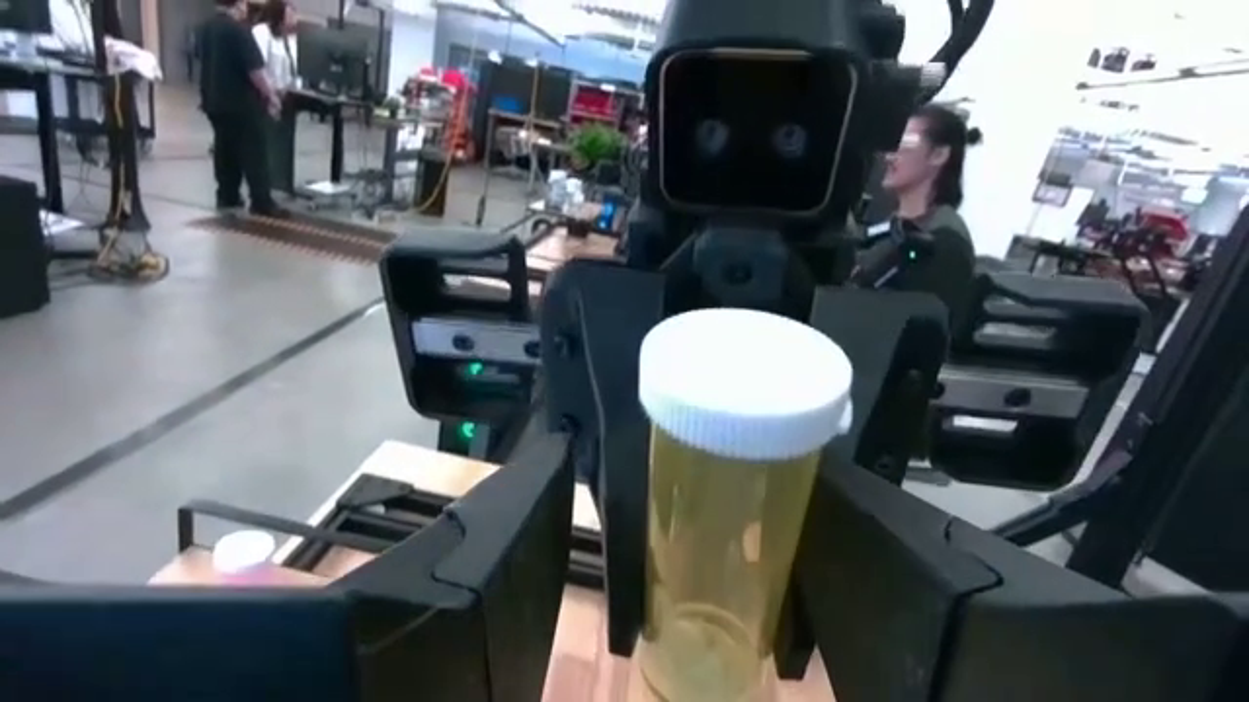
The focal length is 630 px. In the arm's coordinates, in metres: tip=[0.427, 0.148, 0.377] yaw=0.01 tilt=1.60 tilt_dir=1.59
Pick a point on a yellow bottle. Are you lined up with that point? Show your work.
Yellow bottle: pixel (744, 381)
Where the gripper would land, going straight down: (686, 466)
Gap right in the picture ≈ 0.002 m
Gap up in the picture ≈ -0.016 m (as if seen from straight overhead; perspective puts the point's pixel above the landing spot)
Picture right, in the arm's axes = (cos(yaw), sin(yaw)) = (cos(0.01), sin(0.01)) = (1.000, 0.010)
Picture up, in the arm's axes = (-sin(yaw), cos(yaw)) = (-0.010, 1.000)
Move = gap right · picture right + gap up · picture up = 0.002 · (1.000, 0.010) + (-0.016) · (-0.010, 1.000) = (0.002, -0.016) m
New position = tip + move = (0.427, 0.148) + (0.002, -0.016) = (0.429, 0.132) m
Length of the move = √(0.002² + (-0.016)²) = 0.016 m
Lined up (within 0.02 m)? 0.016 < 0.02, so yes
